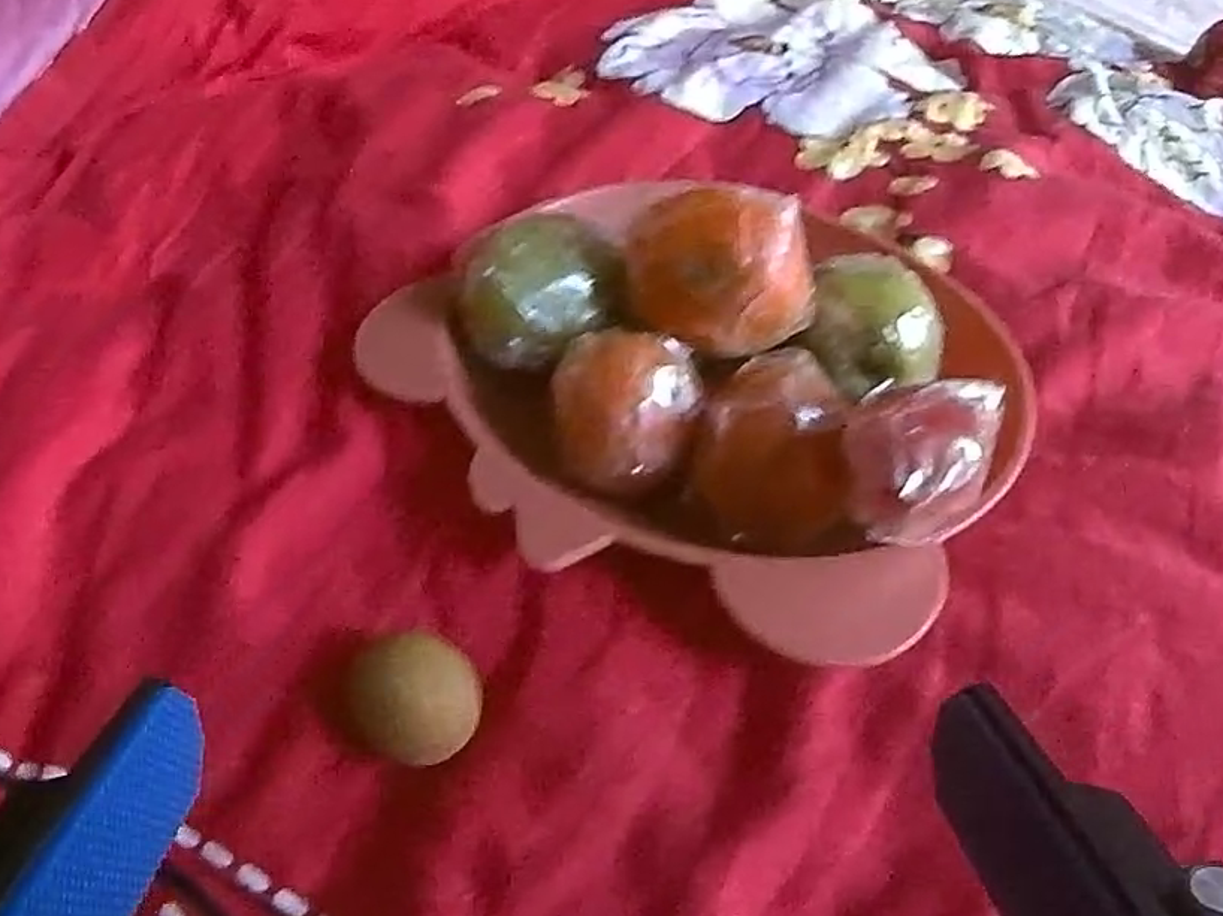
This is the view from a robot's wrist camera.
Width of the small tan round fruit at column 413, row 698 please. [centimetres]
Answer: 2.6 cm
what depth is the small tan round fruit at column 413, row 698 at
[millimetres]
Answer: 165 mm
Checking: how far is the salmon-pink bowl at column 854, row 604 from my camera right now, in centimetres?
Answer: 16.8 cm
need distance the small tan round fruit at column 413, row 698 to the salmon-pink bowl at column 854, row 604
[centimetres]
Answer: 8.5 cm
